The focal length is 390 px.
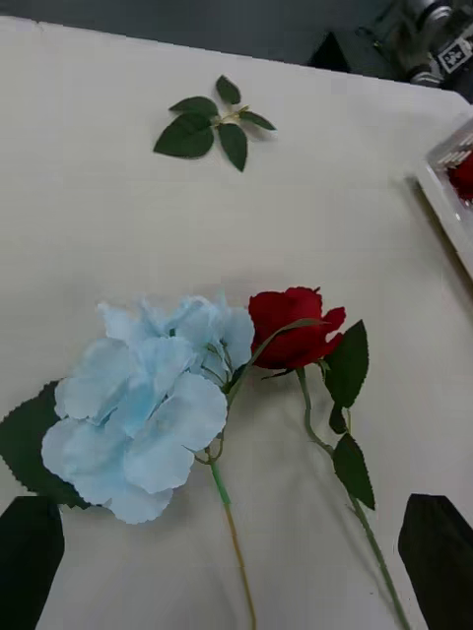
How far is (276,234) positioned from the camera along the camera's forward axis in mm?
409

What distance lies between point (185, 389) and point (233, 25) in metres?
2.246

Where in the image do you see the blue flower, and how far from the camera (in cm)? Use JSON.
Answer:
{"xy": [147, 413], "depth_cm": 20.9}

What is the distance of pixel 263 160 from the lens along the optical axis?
439mm

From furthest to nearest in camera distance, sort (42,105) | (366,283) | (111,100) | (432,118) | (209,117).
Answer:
1. (432,118)
2. (366,283)
3. (209,117)
4. (111,100)
5. (42,105)

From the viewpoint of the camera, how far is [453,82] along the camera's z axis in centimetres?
181.6

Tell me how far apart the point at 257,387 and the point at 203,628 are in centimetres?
17.2

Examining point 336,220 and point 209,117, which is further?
point 336,220

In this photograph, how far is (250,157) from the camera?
1.413 ft

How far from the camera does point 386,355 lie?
43.2cm

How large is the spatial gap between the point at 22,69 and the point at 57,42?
0.177 feet

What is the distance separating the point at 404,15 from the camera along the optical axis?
168.8cm

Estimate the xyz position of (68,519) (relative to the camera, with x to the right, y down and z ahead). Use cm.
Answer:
(-10.2, 12.6, 23.6)

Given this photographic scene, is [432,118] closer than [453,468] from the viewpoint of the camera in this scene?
No

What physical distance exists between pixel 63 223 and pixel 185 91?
0.224 meters

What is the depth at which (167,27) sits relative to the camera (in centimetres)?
165.4

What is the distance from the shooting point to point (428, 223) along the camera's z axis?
576 mm

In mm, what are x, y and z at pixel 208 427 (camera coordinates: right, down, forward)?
(-14, 59, 202)
